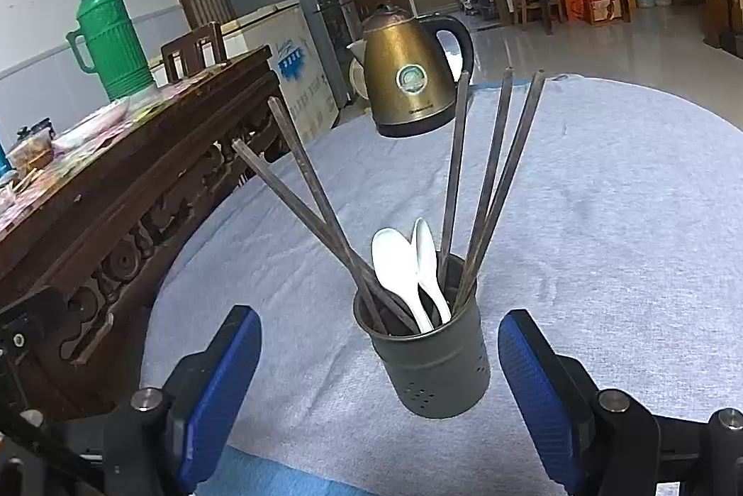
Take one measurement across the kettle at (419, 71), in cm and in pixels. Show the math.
Physical size ~ 22.4 cm
Edges: (397, 7), (438, 126)
Size in pixels = sqrt((438 - 397)**2 + (126 - 7)**2) = 126 px
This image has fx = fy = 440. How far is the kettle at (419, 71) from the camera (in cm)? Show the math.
Distance = focal length * physical size / size in pixels = 440 * 22.4 / 126 = 78.2 cm
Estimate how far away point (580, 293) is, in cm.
34.9
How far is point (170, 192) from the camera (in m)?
0.67
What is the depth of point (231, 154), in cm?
88.0
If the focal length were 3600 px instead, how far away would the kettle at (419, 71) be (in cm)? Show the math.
Distance = focal length * physical size / size in pixels = 3600 * 22.4 / 126 = 640.0 cm
